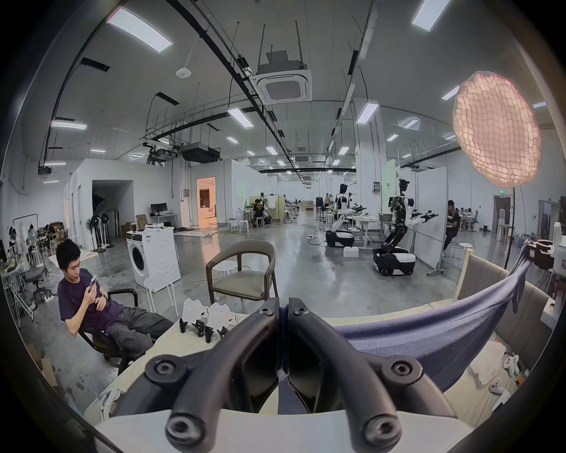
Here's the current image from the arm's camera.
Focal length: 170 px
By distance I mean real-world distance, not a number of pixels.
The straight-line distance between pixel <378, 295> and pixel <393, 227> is 1.2 metres.
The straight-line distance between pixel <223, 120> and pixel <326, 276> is 6.9 metres.
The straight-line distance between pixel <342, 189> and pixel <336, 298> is 2.8 metres.
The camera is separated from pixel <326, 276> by 2.5 metres.
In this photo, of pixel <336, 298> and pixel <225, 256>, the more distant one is pixel <336, 298>.
